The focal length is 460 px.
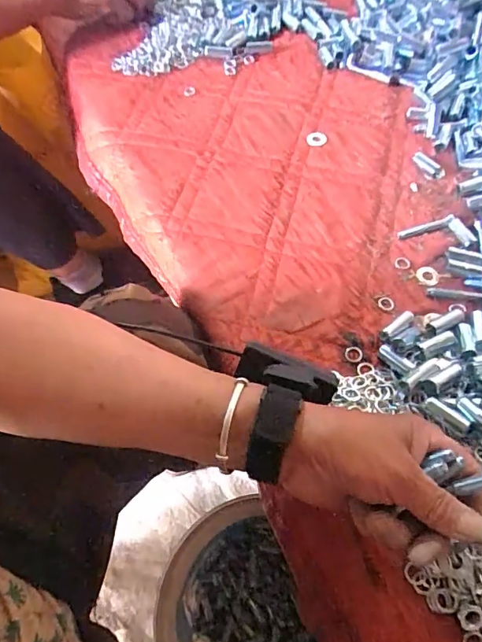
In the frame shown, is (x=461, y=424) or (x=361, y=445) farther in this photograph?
(x=461, y=424)

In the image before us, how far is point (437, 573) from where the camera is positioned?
0.975 feet

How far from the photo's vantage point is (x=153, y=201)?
0.476 meters

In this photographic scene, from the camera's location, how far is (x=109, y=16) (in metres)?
0.614

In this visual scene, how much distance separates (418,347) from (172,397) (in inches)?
8.35

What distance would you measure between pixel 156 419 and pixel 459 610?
23.4 centimetres

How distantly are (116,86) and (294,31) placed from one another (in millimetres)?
245

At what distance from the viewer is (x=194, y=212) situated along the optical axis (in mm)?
468

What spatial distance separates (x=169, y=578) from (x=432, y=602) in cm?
33.0

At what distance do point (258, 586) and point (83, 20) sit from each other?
792 millimetres

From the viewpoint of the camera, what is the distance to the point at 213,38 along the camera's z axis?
0.599m

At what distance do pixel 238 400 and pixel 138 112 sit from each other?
0.413 m

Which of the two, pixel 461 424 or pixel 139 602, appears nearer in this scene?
pixel 461 424

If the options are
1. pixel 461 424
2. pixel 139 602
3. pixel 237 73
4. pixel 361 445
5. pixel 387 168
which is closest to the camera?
pixel 361 445

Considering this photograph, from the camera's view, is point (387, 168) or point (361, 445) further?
point (387, 168)

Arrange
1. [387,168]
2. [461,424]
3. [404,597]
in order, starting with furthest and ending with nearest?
1. [387,168]
2. [461,424]
3. [404,597]

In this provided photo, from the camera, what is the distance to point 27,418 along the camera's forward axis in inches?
12.23

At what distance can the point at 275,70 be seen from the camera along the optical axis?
1.898ft

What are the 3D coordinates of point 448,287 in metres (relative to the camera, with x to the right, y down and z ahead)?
(0.192, -0.030, 0.420)

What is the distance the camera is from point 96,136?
55.1 centimetres

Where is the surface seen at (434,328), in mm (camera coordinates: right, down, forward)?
(165, 7, 386)

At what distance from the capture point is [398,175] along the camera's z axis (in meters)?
0.493

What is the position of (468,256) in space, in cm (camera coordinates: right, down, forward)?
(21.1, -5.9, 42.3)
